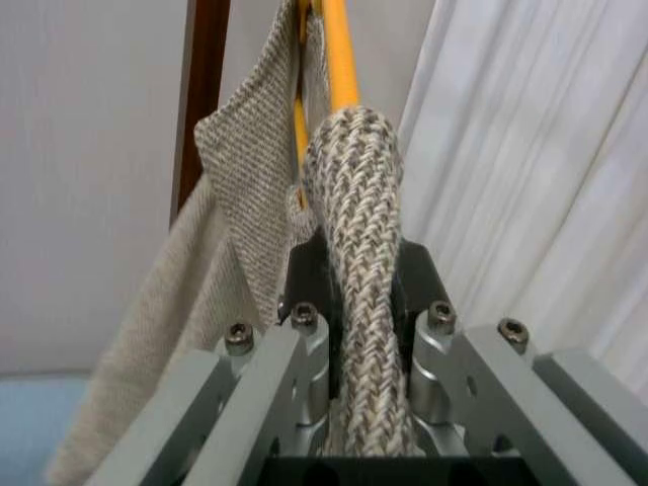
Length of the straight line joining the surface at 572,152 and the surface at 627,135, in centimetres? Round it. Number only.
5
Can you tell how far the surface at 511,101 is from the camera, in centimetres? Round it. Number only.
45
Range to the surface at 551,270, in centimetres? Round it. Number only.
42
